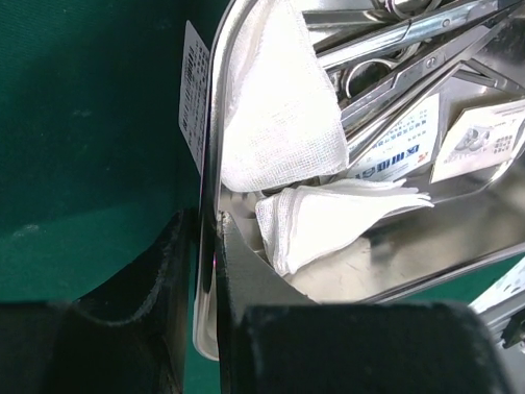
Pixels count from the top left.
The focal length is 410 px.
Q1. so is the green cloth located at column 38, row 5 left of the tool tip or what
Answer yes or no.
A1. Yes

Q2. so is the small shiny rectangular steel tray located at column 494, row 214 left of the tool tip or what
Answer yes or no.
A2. No

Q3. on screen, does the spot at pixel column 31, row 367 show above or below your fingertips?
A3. Below

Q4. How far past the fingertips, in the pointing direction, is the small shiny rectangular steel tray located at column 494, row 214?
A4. 5.1 cm

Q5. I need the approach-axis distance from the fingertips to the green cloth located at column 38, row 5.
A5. 2.0 cm

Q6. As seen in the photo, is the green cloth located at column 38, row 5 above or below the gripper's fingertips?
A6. Above

